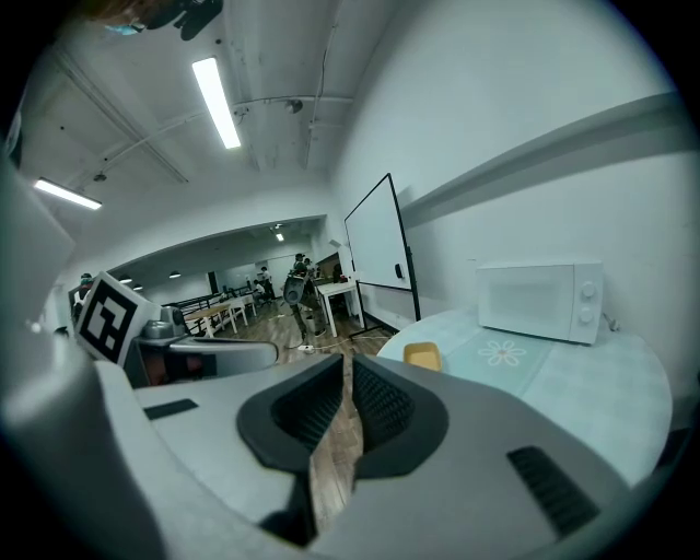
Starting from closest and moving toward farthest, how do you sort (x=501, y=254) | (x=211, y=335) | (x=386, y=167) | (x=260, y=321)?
(x=501, y=254) < (x=386, y=167) < (x=211, y=335) < (x=260, y=321)

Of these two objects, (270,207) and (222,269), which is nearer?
(270,207)

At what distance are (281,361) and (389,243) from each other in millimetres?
2039

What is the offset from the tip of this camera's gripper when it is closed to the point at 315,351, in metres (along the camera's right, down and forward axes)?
(-0.470, 0.990, 2.067)

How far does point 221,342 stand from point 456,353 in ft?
2.093

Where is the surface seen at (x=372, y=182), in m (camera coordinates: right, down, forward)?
(0.243, -1.014, 1.603)

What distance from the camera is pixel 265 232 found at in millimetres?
5075

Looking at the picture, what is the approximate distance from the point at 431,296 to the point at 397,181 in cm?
104.7

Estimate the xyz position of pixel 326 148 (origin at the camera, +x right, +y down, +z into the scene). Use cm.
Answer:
(-38.9, -217.9, 235.1)

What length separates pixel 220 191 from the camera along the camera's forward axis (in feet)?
7.842

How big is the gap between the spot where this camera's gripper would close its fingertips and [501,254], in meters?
1.084

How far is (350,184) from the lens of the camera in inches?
84.16

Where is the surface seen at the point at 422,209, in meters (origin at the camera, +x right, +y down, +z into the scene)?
(0.604, -0.562, 1.242)

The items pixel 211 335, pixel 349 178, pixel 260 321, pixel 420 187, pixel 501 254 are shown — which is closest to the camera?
pixel 501 254

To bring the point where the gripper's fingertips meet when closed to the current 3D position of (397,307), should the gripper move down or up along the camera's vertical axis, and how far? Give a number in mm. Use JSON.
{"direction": "down", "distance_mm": 323}

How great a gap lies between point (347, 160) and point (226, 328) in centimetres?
499.3

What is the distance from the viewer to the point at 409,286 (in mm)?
1183

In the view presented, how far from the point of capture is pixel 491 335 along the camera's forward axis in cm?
49.9

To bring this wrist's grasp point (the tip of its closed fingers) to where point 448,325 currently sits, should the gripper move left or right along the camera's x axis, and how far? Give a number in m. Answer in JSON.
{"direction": "right", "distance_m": 0.473}

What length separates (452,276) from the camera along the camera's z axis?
112.4cm

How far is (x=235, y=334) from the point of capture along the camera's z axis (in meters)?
3.396

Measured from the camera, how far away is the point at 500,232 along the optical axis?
0.709m

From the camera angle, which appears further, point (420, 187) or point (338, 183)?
point (338, 183)

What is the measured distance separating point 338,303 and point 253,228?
7.718 feet

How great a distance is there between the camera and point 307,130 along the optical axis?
1870 millimetres

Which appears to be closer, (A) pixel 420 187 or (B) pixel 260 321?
(A) pixel 420 187

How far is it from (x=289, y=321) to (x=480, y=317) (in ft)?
13.073
